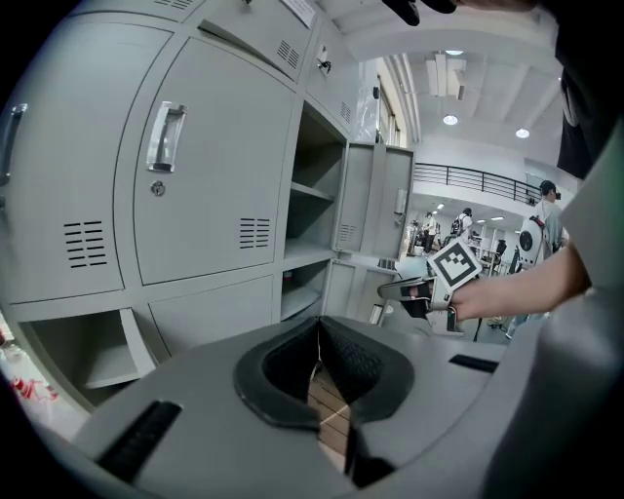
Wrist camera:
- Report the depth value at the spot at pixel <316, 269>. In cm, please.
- 68.4 cm
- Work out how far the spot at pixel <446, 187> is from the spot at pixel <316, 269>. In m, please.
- 6.385 m
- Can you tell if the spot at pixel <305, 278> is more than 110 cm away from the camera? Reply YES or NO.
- NO
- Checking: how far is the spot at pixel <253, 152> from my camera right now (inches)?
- 9.4 in
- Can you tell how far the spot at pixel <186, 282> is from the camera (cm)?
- 19.9 cm
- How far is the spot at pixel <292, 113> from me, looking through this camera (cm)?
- 27.2 cm
